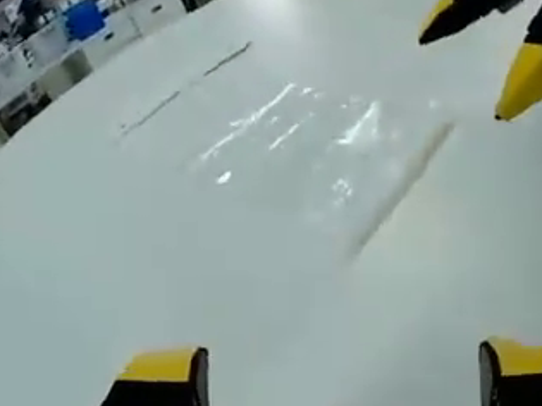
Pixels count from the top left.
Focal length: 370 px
**Say the depth of the spot at x=517, y=92. Answer in inches. Roughly is fine. Return JSON.**
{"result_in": 6}

**Taking depth into account, what's the distance between the spot at x=303, y=73 and the spot at x=135, y=61 in inches? Roughly is fine. Return JSON.**
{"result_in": 23}

**depth of the spot at x=135, y=61
Answer in inches. Roughly is fine. Return JSON.**
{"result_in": 33}

**Where along the depth axis is the spot at x=322, y=341, counting from the camera in inches? Roughly is fine. Return JSON.**
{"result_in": 8}

**Where along the depth axis is the spot at x=429, y=66, counting from the camera in inches? Roughly is fine. Return JSON.**
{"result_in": 14}

**the spot at x=283, y=346 vs the spot at x=303, y=73, which is further away
Return JSON.**
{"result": "spot at x=303, y=73"}

**How far is the spot at x=322, y=341 from the spot at x=429, y=66 in inches? Roughly is fine. Return JSON.**
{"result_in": 13}

**is the spot at x=539, y=319 closer than 2.6 in to the camera
Return JSON.**
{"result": false}

